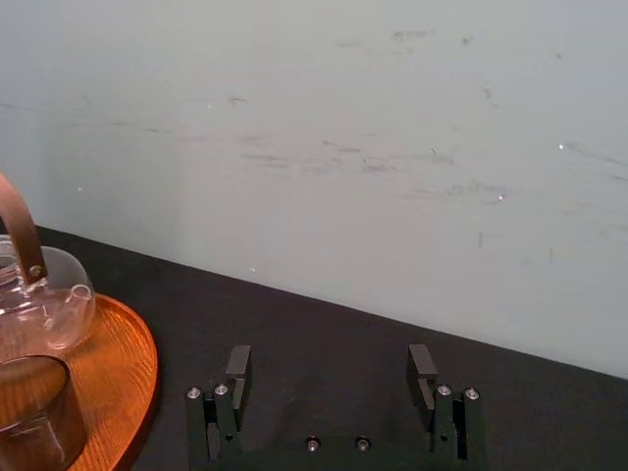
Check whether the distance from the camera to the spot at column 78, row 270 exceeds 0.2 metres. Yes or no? Yes
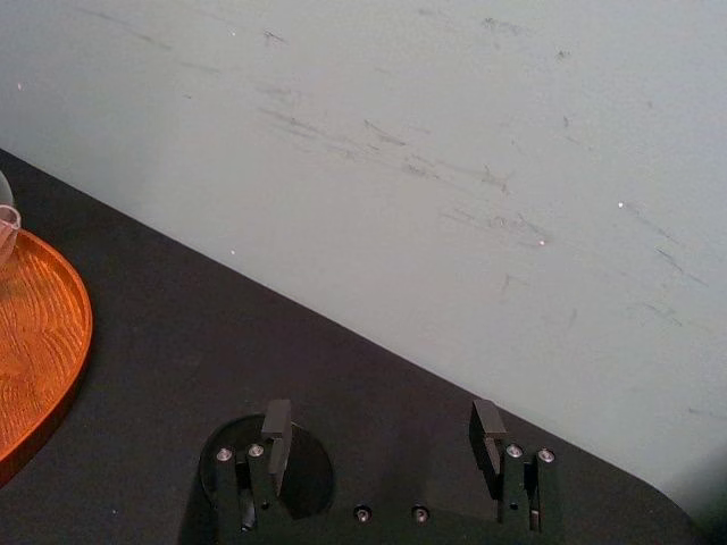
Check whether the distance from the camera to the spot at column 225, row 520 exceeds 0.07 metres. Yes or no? Yes
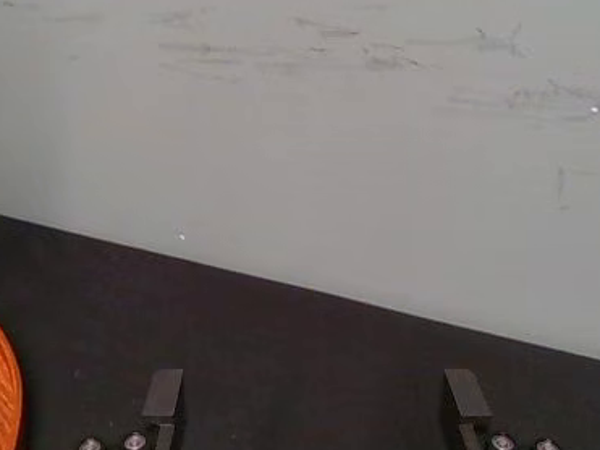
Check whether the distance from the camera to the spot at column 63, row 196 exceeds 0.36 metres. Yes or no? Yes
